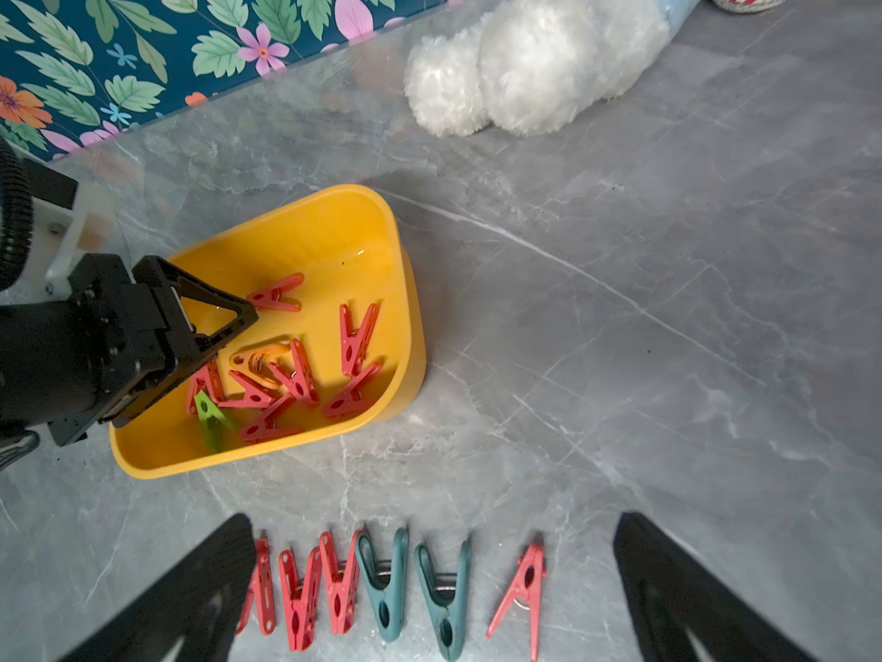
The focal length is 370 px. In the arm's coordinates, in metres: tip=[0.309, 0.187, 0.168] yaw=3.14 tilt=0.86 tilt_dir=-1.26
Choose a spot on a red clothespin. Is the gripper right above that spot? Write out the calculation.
Red clothespin: pixel (525, 589)
Going straight down, the gripper lands at: (511, 493)
Error right in the picture ≈ 0.005 m
Error up in the picture ≈ -0.048 m
Picture right, in the arm's axes = (cos(yaw), sin(yaw)) = (cos(3.14), sin(3.14)) = (-1.000, 0.002)
Picture up, in the arm's axes = (-sin(yaw), cos(yaw)) = (-0.002, -1.000)
Move = error right × picture right + error up × picture up = 0.005 × (-1.000, 0.002) + (-0.048) × (-0.002, -1.000) = (-0.005, 0.048) m
Target = tip + move = (0.309, 0.187) + (-0.005, 0.048) = (0.304, 0.235) m
Length of the move = √((-0.005)² + 0.048²) = 0.048 m
Lined up (within 0.02 m)? 0.048 ≥ 0.02, so no
